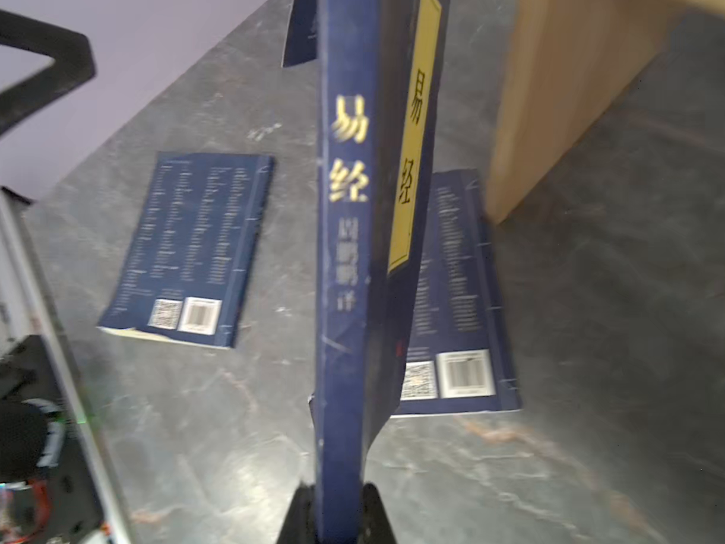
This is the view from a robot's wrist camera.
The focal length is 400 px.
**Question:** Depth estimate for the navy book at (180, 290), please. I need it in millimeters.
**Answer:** Roughly 371 millimeters from the viewpoint.

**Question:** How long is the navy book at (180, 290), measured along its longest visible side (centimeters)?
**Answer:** That's around 19 centimeters.

